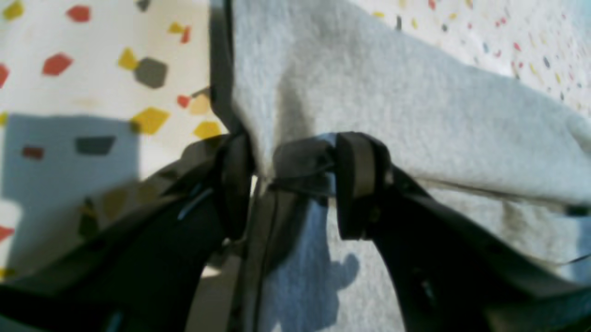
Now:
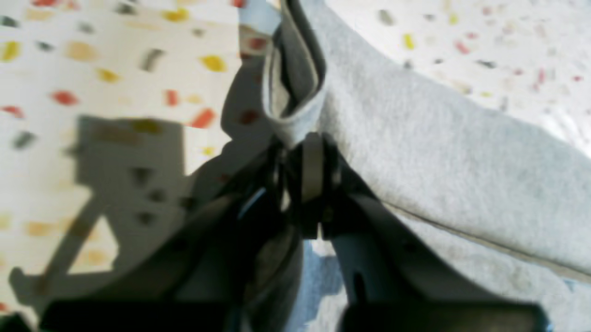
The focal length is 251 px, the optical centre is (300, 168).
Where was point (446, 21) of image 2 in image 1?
out of view
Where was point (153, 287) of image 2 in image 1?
on the gripper
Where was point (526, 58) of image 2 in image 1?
out of view
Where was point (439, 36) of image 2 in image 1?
out of view
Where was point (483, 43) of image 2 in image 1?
out of view
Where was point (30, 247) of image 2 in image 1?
out of view
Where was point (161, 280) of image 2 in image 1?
on the gripper
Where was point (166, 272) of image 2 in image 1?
on the gripper
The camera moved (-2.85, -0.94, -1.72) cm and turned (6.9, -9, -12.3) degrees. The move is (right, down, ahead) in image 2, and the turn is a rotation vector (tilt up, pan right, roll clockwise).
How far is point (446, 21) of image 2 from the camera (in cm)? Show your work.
Same point in image 1: out of view, so can't triangulate
Estimated depth ≈ 18.9 cm
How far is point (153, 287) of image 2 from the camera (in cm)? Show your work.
Same point in image 1: it moves with the camera, so can't triangulate
Estimated depth ≈ 5.2 cm
